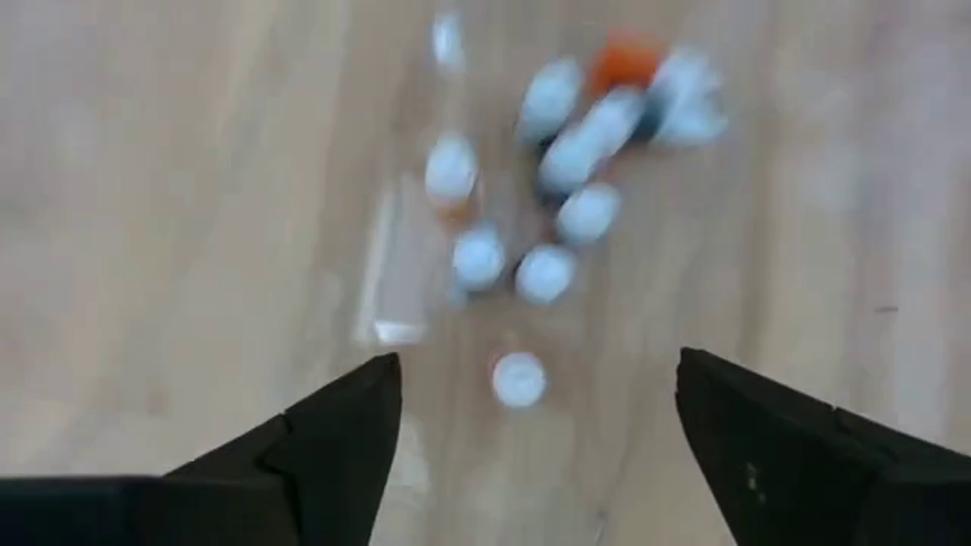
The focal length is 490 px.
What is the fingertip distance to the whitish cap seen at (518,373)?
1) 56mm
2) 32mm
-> 1) 56mm
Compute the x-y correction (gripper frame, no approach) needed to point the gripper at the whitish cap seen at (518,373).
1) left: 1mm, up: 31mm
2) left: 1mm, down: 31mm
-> 2) left: 1mm, down: 31mm
